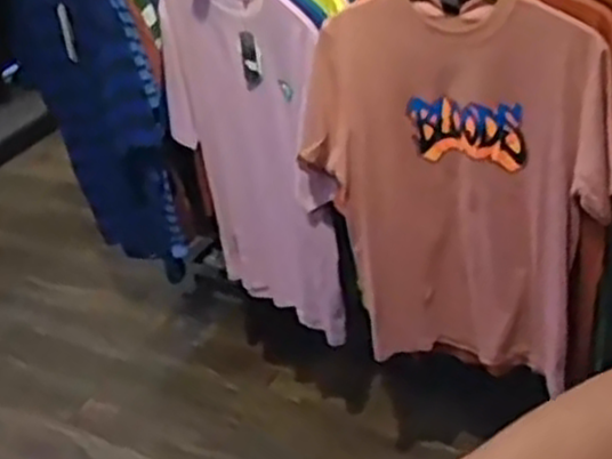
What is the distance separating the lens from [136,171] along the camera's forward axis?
74.06 inches

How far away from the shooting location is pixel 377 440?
2077 millimetres

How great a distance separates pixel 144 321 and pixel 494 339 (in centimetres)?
125.2

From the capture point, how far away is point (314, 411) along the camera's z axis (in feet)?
6.982

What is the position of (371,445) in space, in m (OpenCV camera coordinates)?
(0.158, 0.521, 2.058)

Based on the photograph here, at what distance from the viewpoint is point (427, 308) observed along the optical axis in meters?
1.617

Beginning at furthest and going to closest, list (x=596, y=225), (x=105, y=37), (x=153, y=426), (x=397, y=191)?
(x=153, y=426)
(x=105, y=37)
(x=397, y=191)
(x=596, y=225)

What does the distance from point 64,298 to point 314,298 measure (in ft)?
4.019

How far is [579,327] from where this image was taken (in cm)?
150.6

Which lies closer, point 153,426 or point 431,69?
point 431,69

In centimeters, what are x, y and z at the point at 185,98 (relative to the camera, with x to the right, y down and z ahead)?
(-25.0, -27.2, 184.3)

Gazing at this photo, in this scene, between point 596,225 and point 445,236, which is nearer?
point 596,225

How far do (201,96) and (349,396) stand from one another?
2.731ft

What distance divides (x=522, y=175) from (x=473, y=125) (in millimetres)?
111

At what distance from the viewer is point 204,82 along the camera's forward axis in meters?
1.791

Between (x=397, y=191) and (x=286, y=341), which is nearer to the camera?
(x=397, y=191)

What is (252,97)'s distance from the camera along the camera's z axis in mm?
1643

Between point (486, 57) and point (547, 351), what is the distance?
552 mm

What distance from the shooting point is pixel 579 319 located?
149.2cm

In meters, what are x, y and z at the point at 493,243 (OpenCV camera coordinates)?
(0.321, 0.024, 1.465)

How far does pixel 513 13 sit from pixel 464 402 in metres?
0.993

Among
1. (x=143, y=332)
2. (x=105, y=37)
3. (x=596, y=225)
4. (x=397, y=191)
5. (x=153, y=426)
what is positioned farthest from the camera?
(x=143, y=332)

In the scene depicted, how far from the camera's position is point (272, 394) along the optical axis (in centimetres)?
215.4
